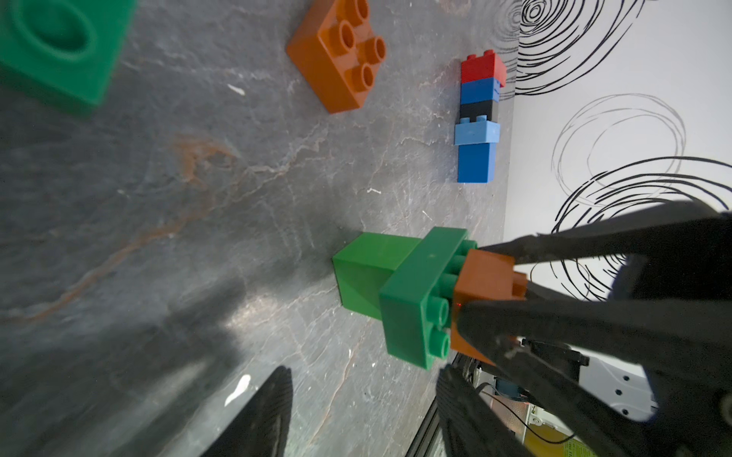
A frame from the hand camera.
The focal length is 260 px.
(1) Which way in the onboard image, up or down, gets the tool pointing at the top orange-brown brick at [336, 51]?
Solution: up
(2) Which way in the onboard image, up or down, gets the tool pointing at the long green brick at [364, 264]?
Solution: up
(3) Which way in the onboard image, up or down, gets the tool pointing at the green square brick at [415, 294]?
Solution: up
